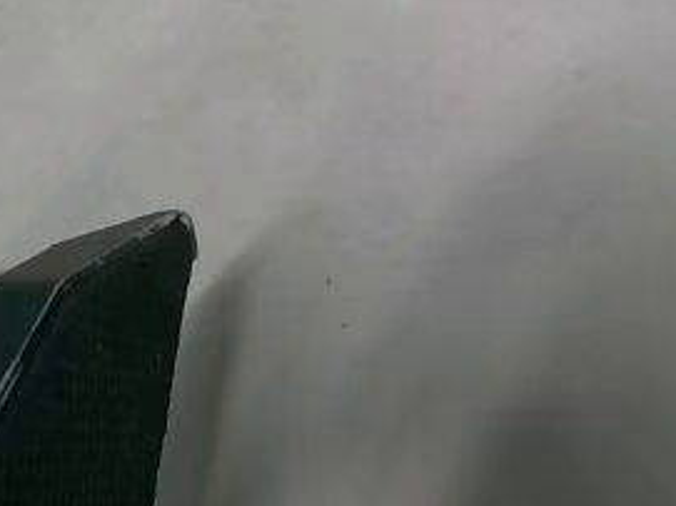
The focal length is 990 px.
Say the depth of pixel (235, 36).
Depth: 0.149 metres.

Check whether the distance from the camera to pixel (375, 195) exceeds 0.3 metres.
no

How far are pixel (235, 36) and pixel (328, 175) from each other?
Close to 0.031 metres.

How far off is pixel (357, 305) from whoever took this picture?
Approximately 0.120 metres.

Pixel (375, 195) from pixel (582, 307), distance?
Approximately 0.031 metres.

How far away from the viewer does pixel (582, 307) sit?
Approximately 0.117 metres.

For my depth test, please say which of pixel (225, 6) and pixel (492, 332) is the farther object.
My answer is pixel (225, 6).

I'd like the distance from the camera to pixel (328, 175).
I'd say 0.132 metres.

